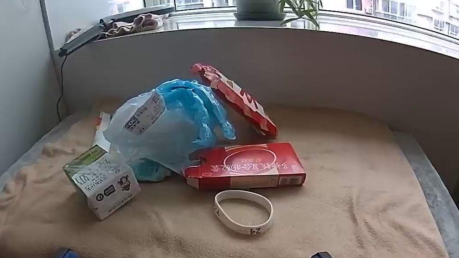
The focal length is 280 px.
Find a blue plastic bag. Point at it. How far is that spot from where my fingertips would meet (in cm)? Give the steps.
Where the fingertips would meet: pixel (192, 244), depth ≈ 12.9 cm
Blue plastic bag: pixel (171, 123), depth ≈ 36.7 cm
Ahead = object depth − fingertip depth = 36.7 − 12.9 = 23.8 cm
Right of the fingertips ≈ -2.7 cm
Down from the fingertips ≈ -9.8 cm
Straight-line distance = √(ahead² + right² + down²) = √(23.8² + (-2.7)² + (-9.8)²) = 25.9 cm
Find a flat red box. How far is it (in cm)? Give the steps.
Pixel: (244, 165)
Edge pixels: (185, 169), (302, 164)
Span in the image = √((302 − 185)² + (169 − 164)²) = 117 px
Physical span ≈ 15.4 cm
Distance from the camera = focal length × physical span ÷ span in the image = 280 × 15.4 ÷ 117 = 36.9 cm
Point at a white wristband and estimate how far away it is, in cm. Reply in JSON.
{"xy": [243, 210], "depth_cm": 31.3}
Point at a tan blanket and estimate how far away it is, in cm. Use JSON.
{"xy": [345, 217], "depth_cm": 28.4}
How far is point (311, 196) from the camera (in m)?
0.320
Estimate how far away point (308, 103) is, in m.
0.526
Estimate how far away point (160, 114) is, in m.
0.336
